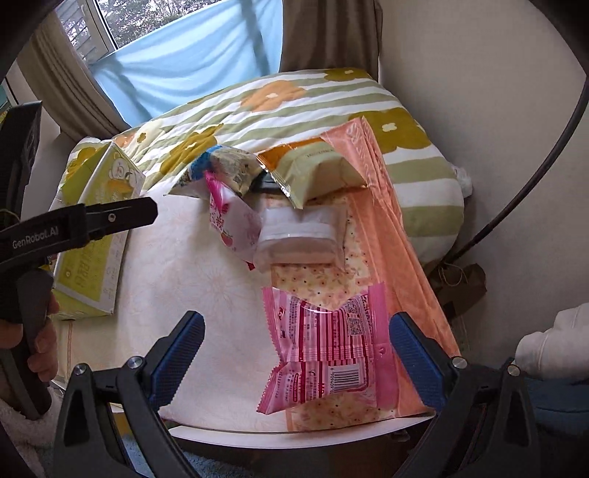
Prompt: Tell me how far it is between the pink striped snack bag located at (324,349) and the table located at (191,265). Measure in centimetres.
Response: about 21.7 cm

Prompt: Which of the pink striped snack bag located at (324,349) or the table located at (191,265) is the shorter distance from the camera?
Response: the pink striped snack bag

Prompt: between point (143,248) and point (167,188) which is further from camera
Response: point (167,188)

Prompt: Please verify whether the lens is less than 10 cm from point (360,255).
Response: nope

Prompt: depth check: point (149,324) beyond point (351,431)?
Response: yep

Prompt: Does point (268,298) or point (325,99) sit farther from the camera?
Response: point (325,99)

